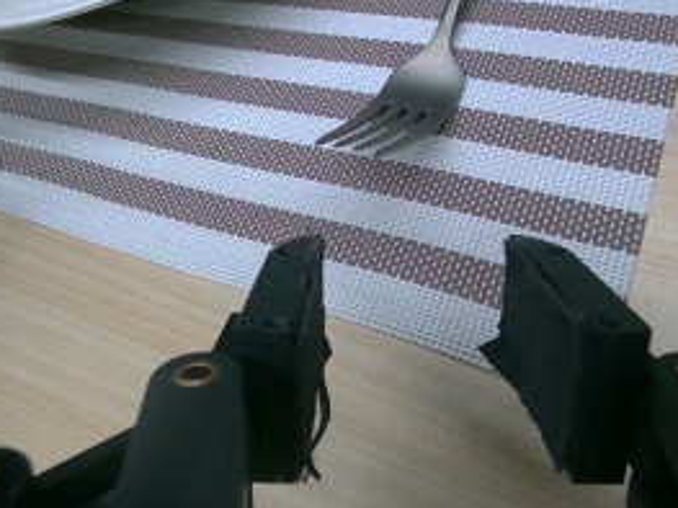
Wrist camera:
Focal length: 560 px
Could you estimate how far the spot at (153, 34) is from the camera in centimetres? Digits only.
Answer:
21.5
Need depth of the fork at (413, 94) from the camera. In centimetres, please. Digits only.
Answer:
16.4
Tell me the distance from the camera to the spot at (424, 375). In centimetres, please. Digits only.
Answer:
13.1
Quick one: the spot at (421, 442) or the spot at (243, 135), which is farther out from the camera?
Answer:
spot at (243, 135)
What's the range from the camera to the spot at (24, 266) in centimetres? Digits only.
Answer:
17.9
